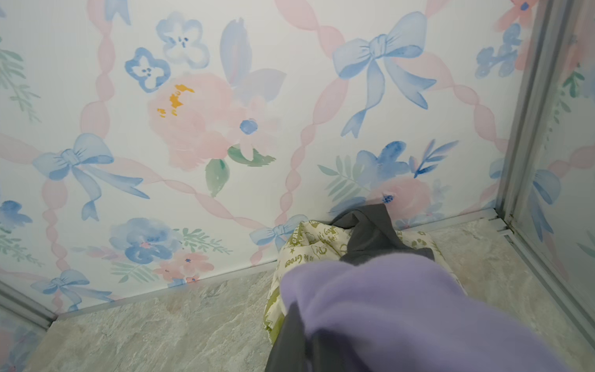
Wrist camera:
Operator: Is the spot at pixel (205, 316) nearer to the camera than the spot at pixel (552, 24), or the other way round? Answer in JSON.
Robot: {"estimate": "spot at pixel (552, 24)"}
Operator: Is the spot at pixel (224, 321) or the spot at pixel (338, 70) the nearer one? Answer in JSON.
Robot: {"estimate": "spot at pixel (338, 70)"}
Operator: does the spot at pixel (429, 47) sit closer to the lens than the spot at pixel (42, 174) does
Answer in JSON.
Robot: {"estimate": true}
